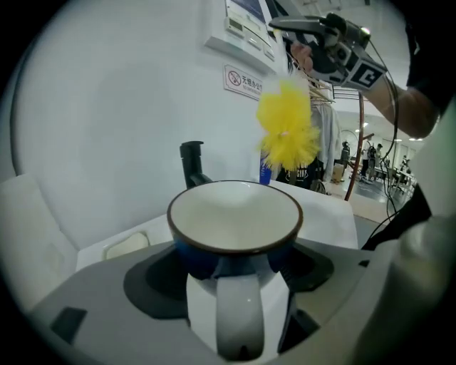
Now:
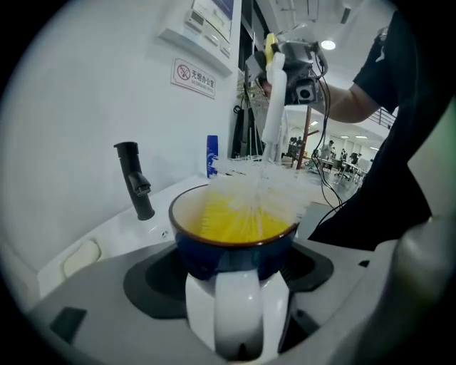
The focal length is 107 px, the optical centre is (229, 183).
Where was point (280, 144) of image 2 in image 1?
[332, 149]
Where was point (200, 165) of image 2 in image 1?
[252, 169]
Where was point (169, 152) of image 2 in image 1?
[224, 155]
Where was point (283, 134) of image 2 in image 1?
[335, 138]
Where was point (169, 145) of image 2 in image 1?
[224, 148]
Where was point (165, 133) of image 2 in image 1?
[221, 137]
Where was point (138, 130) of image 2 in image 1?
[197, 134]
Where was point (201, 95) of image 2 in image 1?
[253, 99]
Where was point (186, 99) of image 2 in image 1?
[239, 104]
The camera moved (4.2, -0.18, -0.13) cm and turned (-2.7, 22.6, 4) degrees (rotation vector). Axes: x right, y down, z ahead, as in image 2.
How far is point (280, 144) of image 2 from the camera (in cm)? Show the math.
Match in image 1: (332, 149)
Lens distortion: too large to triangulate
Depth ≈ 107.9 cm
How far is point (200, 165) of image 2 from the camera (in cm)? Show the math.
Match in image 1: (252, 169)
Lens distortion: small
Without the rotation = (252, 169) rotated by (2.7, -22.6, -4) degrees = (208, 164)
Disparity in x = 208 − 200 = 8 px, too small to triangulate
Depth ≈ 49.8 cm
